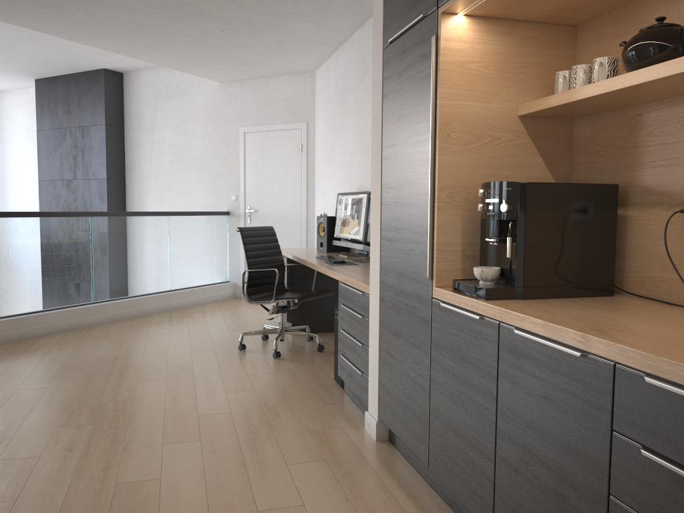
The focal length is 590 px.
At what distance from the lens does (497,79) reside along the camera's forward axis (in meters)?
2.28

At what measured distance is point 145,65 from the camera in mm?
7800

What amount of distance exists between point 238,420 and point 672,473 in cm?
240

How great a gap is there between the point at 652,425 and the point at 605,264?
91 centimetres

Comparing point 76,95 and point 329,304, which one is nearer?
point 329,304

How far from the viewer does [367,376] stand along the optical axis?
3.12 metres

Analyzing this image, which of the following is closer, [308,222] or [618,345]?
[618,345]

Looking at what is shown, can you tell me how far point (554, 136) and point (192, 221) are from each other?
5.26 metres

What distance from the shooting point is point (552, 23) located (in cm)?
231

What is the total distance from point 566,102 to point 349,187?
139 inches

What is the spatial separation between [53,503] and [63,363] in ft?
7.38

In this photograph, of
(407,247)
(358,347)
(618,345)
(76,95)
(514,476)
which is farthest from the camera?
(76,95)

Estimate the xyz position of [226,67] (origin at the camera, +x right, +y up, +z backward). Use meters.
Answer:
(-1.29, 2.10, -6.60)

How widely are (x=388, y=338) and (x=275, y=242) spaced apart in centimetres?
246

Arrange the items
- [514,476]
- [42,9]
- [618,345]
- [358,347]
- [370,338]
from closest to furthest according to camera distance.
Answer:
[618,345] → [514,476] → [370,338] → [358,347] → [42,9]

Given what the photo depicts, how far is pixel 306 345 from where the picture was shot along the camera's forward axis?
196 inches

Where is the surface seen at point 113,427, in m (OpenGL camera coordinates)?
(-1.19, -0.89, -3.10)

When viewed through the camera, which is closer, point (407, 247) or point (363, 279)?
point (407, 247)

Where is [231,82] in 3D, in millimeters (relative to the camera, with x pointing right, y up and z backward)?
(-1366, 2150, -7319)

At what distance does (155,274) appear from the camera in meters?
6.49

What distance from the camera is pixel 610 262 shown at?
206cm

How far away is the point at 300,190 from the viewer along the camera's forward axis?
6.93 m

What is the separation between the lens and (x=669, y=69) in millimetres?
1601
